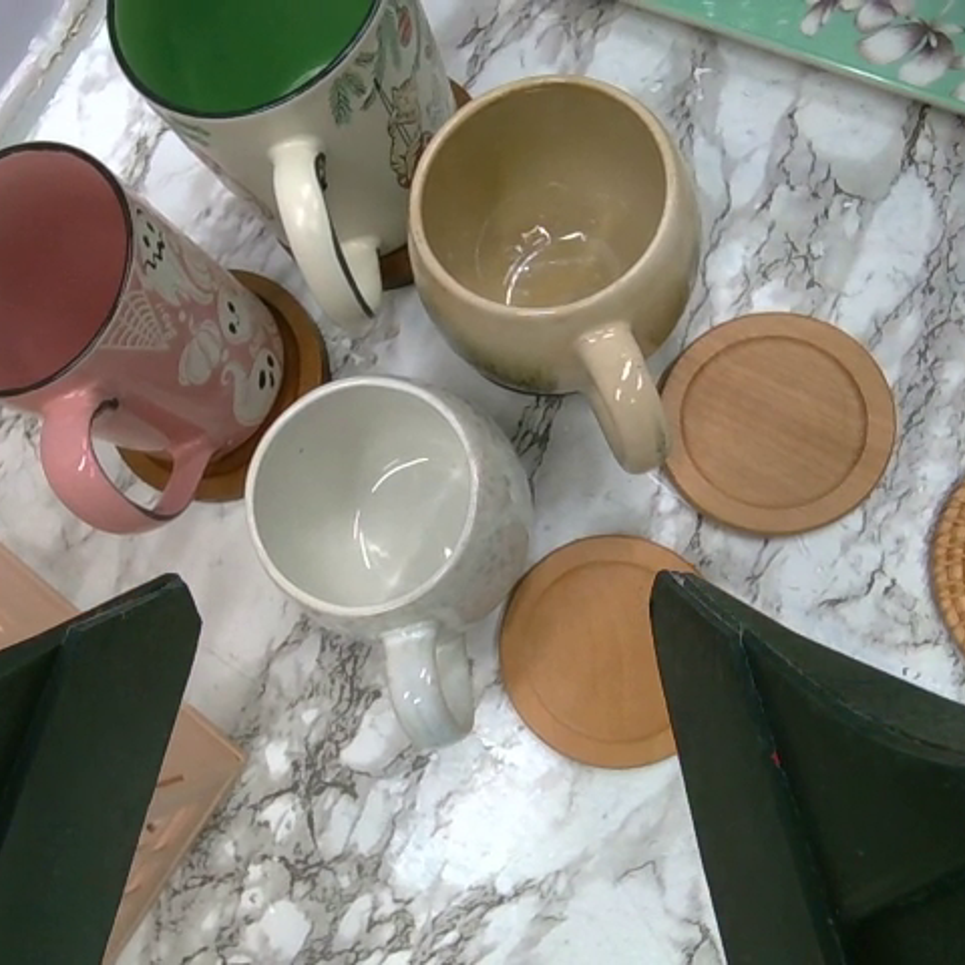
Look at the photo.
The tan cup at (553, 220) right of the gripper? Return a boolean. True
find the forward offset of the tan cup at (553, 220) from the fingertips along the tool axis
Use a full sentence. Looking down the gripper's axis, the fingertips are behind the tan cup at (553, 220) by 212 millimetres.
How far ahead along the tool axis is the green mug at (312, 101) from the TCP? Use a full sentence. Measured along the approach axis, the fingertips are short of the green mug at (312, 101) by 174 millimetres.
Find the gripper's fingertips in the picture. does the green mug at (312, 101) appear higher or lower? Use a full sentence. In the picture, the green mug at (312, 101) appears higher than the gripper's fingertips.
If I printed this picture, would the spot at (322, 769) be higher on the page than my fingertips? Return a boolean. False.
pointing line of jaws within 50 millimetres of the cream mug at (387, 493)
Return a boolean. False
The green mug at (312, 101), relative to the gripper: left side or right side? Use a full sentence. Relative to the end effector, the green mug at (312, 101) falls on the left.
